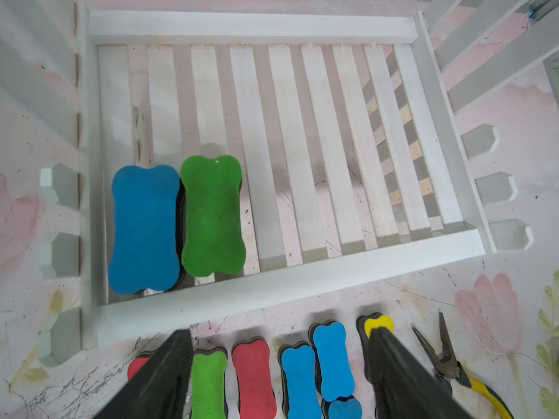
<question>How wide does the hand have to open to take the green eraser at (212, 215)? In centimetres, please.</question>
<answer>roughly 3.3 cm</answer>
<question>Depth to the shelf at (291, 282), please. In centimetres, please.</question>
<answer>The shelf at (291, 282) sits about 16.7 cm away.</answer>
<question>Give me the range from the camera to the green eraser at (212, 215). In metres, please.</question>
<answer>The green eraser at (212, 215) sits about 0.157 m away.</answer>
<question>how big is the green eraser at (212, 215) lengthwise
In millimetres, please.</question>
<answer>It measures roughly 66 mm.</answer>
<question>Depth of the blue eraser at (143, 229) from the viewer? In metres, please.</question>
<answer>That's 0.150 m.</answer>
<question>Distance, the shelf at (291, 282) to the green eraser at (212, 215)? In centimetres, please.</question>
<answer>I get 6.5 cm.</answer>
